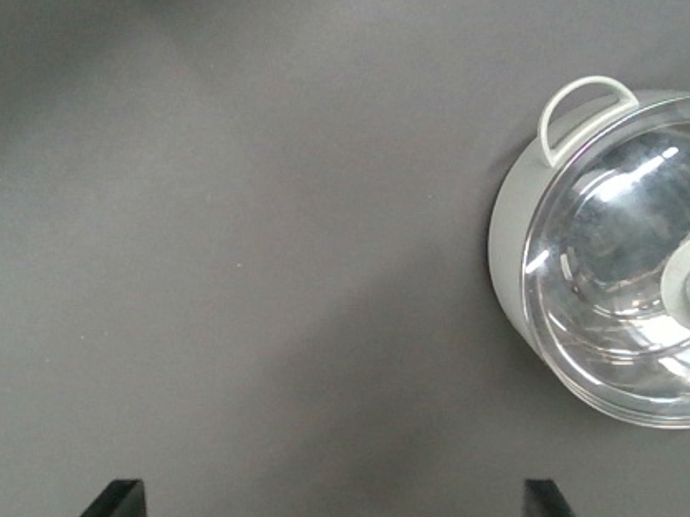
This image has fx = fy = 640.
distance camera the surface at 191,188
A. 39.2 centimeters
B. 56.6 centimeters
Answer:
B
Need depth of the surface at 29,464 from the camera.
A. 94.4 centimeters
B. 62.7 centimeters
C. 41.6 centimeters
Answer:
B
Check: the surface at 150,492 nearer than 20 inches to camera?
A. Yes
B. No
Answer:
B
